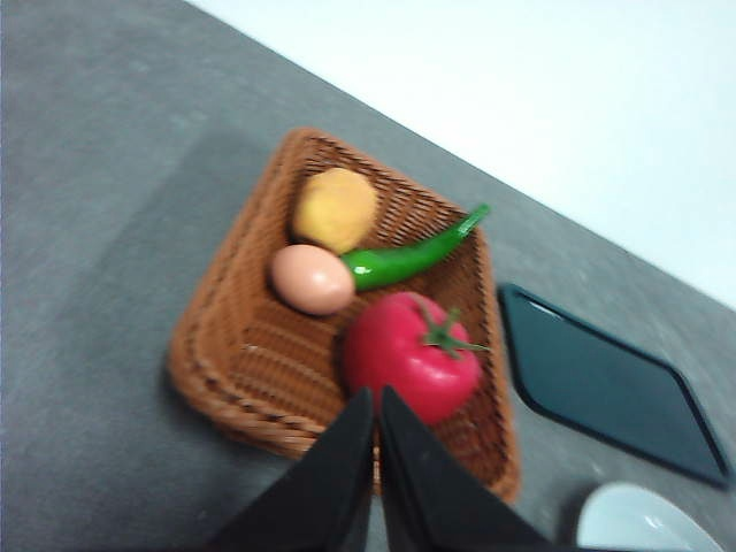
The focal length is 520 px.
which is deeper pixel 668,39 or the tomato
Not visible? Then just say "missing".
Pixel 668,39 is farther.
Identify the one closer to the camera: the egg or pixel 285,439. Not visible? Then just say "missing".
The nearer one is pixel 285,439.
Locate the basket and estimate the distance from the camera (cm). Not visible? Then just say "missing".
230,344, 30.1 cm
Say how far pixel 395,453 is from pixel 580,382. [cm]
About 45.4 cm apart.
Depth difference? pixel 585,286 vs. the green pepper seen at 405,255. [cm]
Not visible? Then just say "missing".
Around 25.6 cm, I think.
